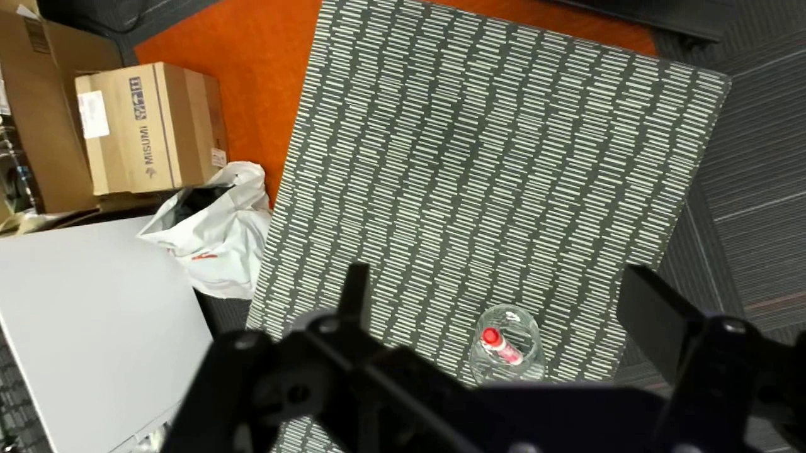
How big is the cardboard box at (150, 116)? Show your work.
Physical size ≈ 28.2 cm
Edge pixels: (143, 65), (162, 189)
Apparent size = √((162 - 143)² + (189 - 65)²) = 125 px
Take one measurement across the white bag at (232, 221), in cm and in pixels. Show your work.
Physical size ≈ 28.7 cm
Edge pixels: (187, 272), (264, 187)
Apparent size = √((264 - 187)² + (272 - 187)²) = 115 px
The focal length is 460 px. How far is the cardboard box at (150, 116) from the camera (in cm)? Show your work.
Depth = focal length · physical size / apparent size = 460 · 28.2 / 125 = 103.8 cm
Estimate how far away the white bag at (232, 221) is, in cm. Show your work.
Depth = focal length · physical size / apparent size = 460 · 28.7 / 115 = 114.8 cm
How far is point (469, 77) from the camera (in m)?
0.543
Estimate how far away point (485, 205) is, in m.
0.559
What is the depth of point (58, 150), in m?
1.034
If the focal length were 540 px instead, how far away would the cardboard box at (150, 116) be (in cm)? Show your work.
Depth = focal length · physical size / apparent size = 540 · 28.2 / 125 = 121.8 cm
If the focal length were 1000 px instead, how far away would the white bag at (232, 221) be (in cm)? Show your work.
Depth = focal length · physical size / apparent size = 1000 · 28.7 / 115 = 249.6 cm
